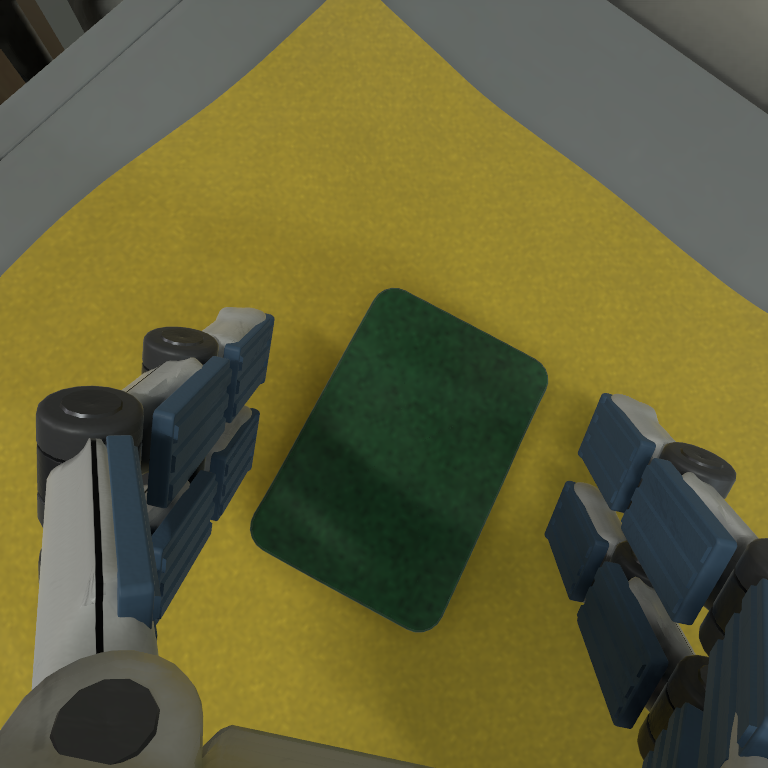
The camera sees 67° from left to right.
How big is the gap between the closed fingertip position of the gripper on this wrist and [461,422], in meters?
0.040

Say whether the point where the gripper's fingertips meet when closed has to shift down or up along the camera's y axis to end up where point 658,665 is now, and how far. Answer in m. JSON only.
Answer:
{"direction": "down", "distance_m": 0.034}

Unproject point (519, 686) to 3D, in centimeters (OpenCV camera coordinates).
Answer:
(4.7, 10.4, 19.8)

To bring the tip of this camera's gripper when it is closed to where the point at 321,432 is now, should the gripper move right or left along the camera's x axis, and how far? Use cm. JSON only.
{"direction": "left", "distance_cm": 2.8}

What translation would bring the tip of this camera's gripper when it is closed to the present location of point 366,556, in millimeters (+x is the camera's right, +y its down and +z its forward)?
(-14, 34, 25)

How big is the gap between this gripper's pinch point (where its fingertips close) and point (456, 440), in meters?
0.037

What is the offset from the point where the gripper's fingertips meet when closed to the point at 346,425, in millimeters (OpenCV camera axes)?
(-20, -5, 33)

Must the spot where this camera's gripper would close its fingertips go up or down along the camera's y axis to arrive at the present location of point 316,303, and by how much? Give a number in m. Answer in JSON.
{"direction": "up", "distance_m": 0.049}

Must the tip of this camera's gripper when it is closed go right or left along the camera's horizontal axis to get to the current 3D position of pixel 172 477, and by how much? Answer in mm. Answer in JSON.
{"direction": "left", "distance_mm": 45}

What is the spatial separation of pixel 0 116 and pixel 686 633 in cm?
32.8

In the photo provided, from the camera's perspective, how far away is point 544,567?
20.7 centimetres

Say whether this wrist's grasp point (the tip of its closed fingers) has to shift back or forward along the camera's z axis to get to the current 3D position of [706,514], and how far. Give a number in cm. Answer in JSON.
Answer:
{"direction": "back", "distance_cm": 4.5}

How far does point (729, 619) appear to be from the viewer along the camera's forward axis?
3.73 inches

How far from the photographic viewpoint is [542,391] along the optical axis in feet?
0.617

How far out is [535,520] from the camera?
0.211 metres

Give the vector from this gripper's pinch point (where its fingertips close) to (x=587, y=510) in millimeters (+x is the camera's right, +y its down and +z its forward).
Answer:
(44, 15, 2)

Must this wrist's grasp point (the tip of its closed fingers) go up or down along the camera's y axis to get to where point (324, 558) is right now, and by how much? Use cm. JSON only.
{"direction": "down", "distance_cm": 3.4}

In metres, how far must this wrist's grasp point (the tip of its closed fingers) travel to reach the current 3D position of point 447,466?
0.035

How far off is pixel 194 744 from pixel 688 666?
9.5cm

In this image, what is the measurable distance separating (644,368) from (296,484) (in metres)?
0.144
